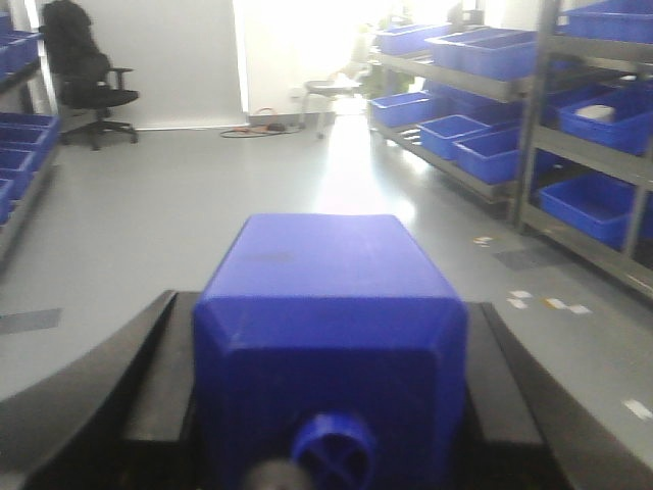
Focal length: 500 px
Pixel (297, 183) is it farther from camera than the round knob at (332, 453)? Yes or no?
yes
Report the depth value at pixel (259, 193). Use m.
3.250m
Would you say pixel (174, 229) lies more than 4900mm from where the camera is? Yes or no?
no
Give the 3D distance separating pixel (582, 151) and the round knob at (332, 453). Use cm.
238.4cm
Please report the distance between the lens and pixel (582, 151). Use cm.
214.4cm
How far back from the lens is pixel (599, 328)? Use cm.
186.7cm
